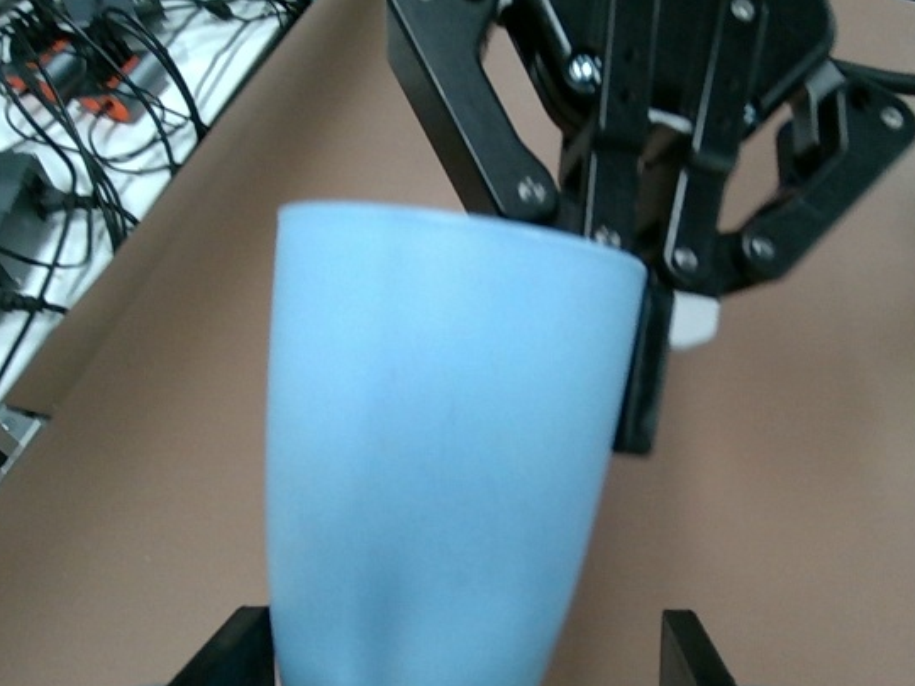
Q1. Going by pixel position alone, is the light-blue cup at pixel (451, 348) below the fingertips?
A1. no

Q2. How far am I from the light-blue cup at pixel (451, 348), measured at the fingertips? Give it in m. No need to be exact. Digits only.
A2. 0.09

